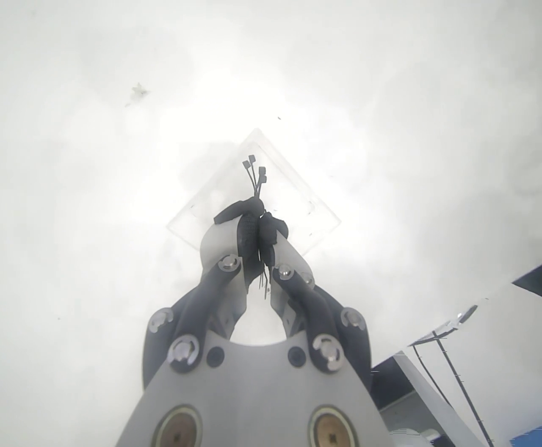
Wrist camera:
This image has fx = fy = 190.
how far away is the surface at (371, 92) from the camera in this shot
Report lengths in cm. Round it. 16 cm
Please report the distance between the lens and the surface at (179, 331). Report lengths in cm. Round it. 6 cm
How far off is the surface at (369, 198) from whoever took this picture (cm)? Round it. 19 cm
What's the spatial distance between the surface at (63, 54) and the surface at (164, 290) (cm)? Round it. 20 cm
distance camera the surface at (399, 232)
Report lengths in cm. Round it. 20 cm
